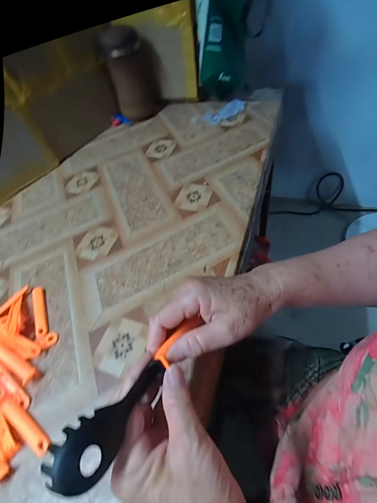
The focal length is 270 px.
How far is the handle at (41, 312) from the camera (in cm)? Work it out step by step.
Opposite edges: (37, 286), (42, 336)
Actual size ≈ 6.5 cm
Apparent size = √((42 − 37)² + (336 − 286)²) = 50 px
Distance = focal length × actual size ÷ apparent size = 270 × 6.5 ÷ 50 = 35.1 cm
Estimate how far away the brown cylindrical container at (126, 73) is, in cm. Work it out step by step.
Opposite edges: (117, 25), (146, 119)
Actual size ≈ 22.4 cm
Apparent size = √((146 − 117)² + (119 − 25)²) = 98 px
Distance = focal length × actual size ÷ apparent size = 270 × 22.4 ÷ 98 = 61.7 cm
